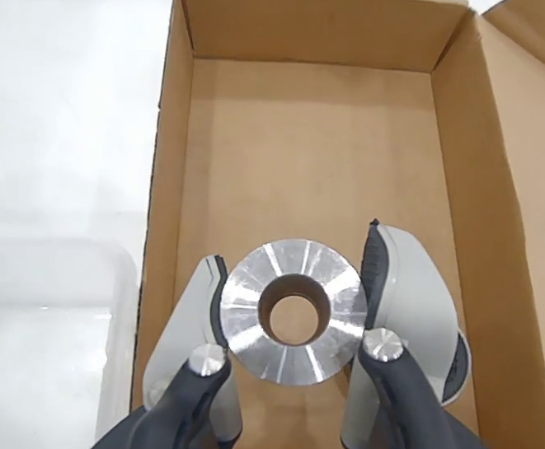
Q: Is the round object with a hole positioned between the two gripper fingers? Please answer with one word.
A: Yes
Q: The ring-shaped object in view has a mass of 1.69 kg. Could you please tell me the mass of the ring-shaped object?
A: 1.69 kg
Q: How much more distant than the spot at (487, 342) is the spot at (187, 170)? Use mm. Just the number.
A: 64
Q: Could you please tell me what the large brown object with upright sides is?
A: It is an open cardboard box.
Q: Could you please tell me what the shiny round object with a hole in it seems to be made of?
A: It seems to be made of metal.
